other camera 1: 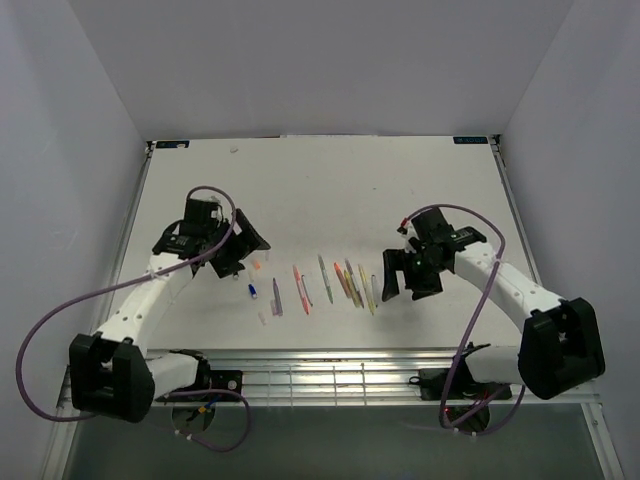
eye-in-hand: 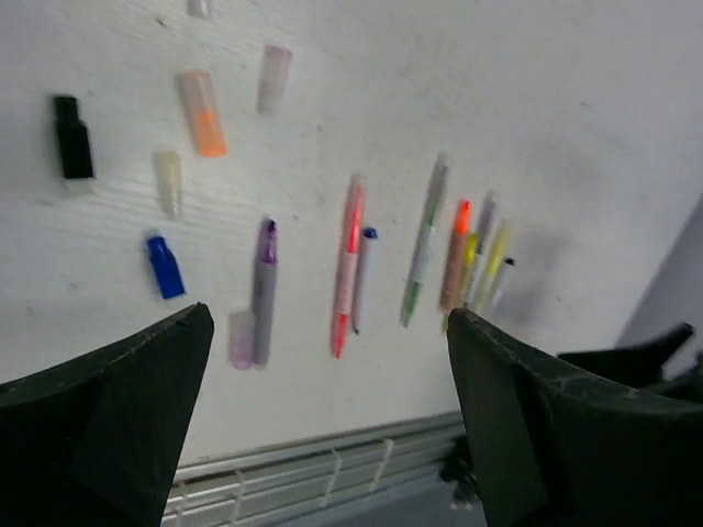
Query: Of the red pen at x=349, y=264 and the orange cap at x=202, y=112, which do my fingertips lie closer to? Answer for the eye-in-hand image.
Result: The orange cap sits closer.
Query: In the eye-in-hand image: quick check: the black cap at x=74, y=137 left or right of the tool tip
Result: Pretty sure it's left.
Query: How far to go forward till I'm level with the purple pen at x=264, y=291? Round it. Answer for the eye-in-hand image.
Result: 8 centimeters.
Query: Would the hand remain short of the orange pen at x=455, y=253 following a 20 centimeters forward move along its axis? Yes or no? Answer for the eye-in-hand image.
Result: No.
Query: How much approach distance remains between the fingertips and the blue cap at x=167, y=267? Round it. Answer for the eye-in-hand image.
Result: It's 6 centimeters.
